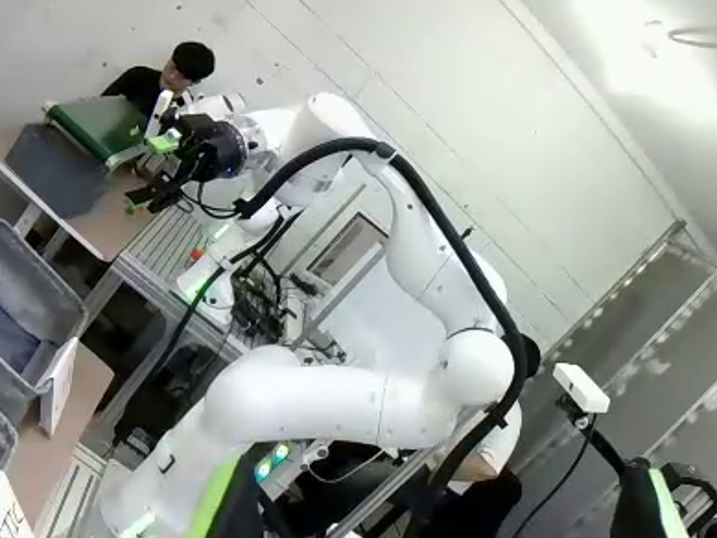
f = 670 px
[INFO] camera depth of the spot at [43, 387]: 0.79 meters
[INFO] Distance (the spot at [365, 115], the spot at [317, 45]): 0.46 meters
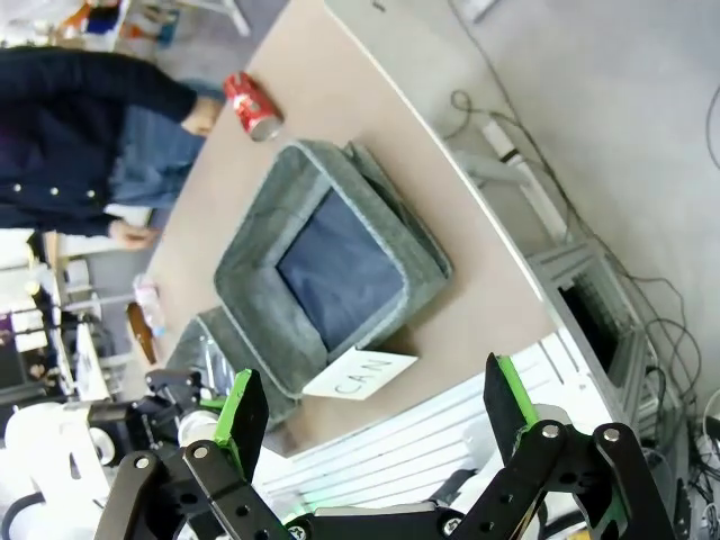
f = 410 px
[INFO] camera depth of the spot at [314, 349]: 0.60 meters
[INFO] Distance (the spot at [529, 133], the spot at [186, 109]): 0.96 meters
